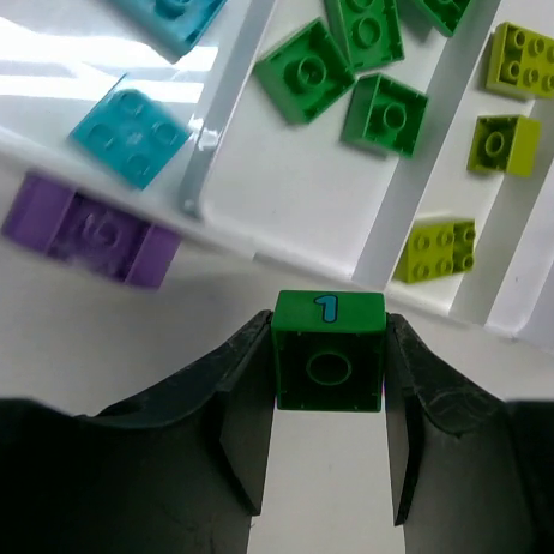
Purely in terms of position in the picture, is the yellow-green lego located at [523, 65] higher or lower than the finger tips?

higher

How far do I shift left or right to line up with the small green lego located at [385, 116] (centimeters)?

right: 2.3 cm

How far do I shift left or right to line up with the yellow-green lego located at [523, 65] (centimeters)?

right: 10.2 cm

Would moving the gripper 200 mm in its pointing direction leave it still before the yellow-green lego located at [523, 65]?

no

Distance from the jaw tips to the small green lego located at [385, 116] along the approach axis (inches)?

4.9 in

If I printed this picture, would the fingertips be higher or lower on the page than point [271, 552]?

higher

